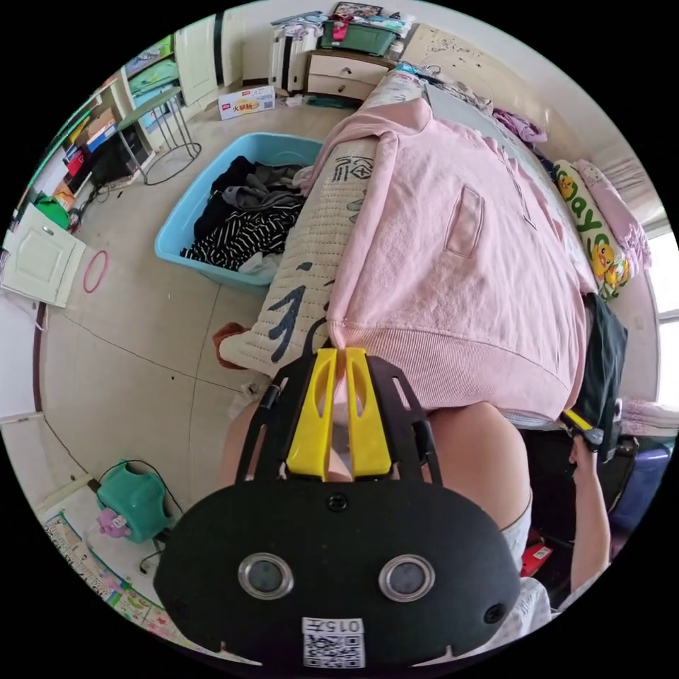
sensor-to-point (268, 308) distance (centimetres): 21.9
point (368, 215) distance from point (500, 274) (centimetres): 20.6
point (491, 398) camera distance (centimetres): 22.0
